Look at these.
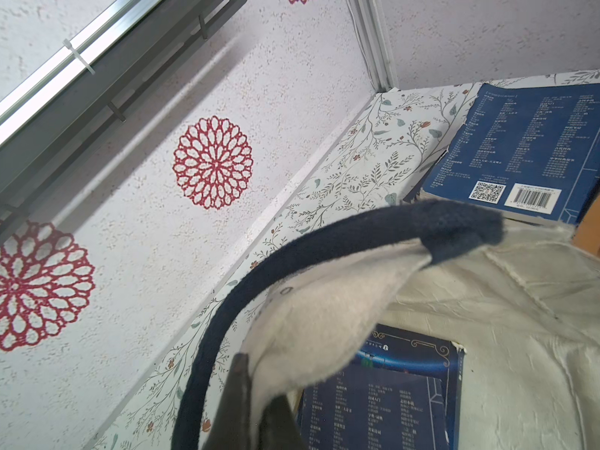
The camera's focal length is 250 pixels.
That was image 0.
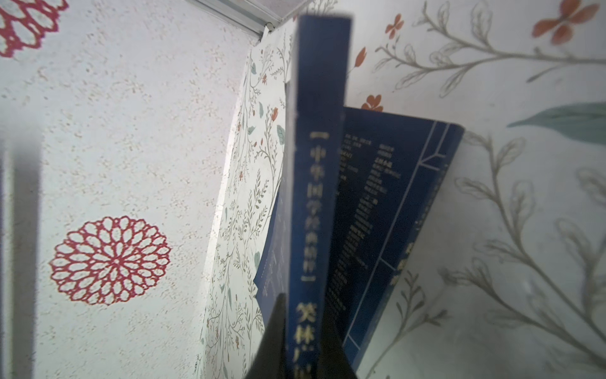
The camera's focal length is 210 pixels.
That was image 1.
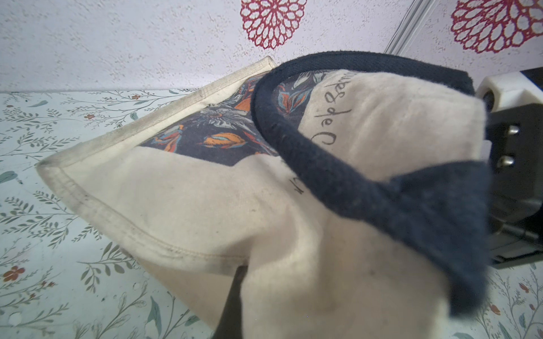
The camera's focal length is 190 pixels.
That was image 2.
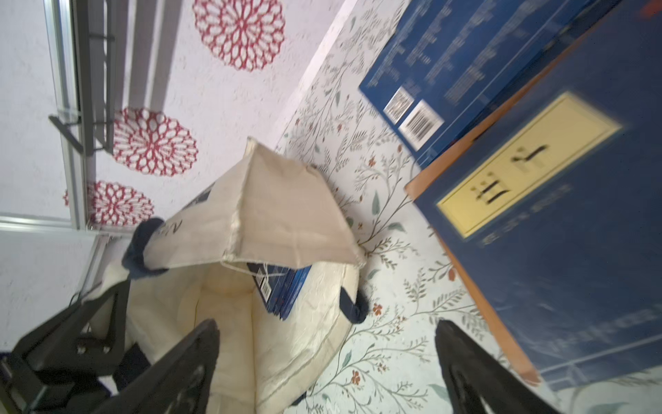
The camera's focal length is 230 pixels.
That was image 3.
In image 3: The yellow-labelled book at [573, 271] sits 116 mm from the camera.
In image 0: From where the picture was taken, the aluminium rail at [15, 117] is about 259 mm away.
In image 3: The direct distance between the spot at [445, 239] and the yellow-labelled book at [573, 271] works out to 65 mm.
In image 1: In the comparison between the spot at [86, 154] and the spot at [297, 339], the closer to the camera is the spot at [297, 339].
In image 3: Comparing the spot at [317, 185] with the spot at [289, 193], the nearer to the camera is the spot at [289, 193].
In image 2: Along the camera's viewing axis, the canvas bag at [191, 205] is 88 mm out.
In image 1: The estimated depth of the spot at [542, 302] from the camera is 71 mm.
